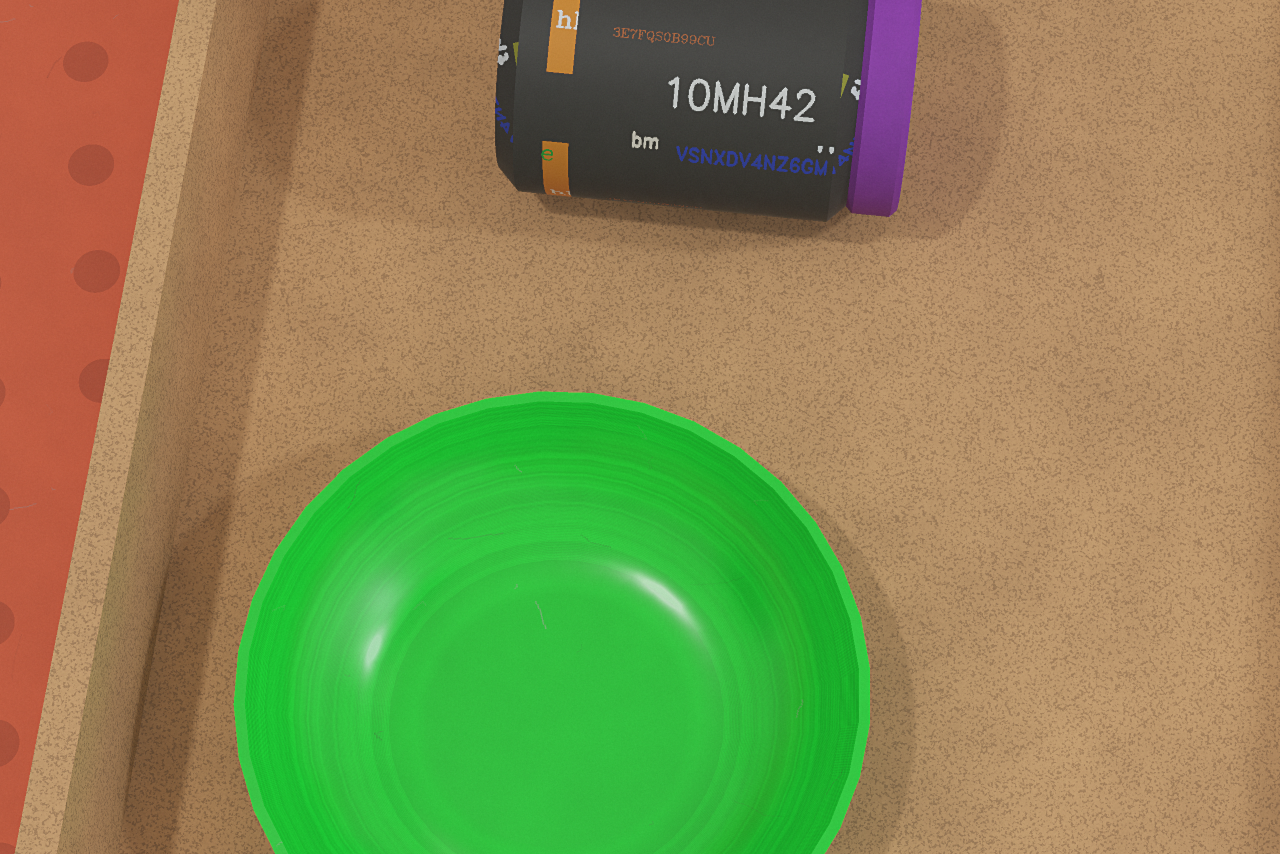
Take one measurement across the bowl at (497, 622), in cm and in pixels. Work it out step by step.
Real size ~ 16.8 cm
Edges: (246, 622), (861, 622)
Size in the image = 861 - 246 = 615 px
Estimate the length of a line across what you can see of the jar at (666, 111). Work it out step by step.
Real size ~ 11.7 cm
Edges: (495, 111), (910, 111)
Size in the image = 910 - 495 = 415 px
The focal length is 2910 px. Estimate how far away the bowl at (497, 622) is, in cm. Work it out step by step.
Depth = focal length * real size / size in the image = 2910 * 16.8 / 615 = 79.5 cm
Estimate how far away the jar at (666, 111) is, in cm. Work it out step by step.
Depth = focal length * real size / size in the image = 2910 * 11.7 / 415 = 82.0 cm
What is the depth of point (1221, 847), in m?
0.809
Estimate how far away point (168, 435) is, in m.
0.821
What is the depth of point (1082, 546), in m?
0.841
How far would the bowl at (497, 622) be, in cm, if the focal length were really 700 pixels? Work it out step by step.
Depth = focal length * real size / size in the image = 700 * 16.8 / 615 = 19.1 cm
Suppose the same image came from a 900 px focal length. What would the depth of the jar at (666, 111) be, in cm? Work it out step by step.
Depth = focal length * real size / size in the image = 900 * 11.7 / 415 = 25.4 cm
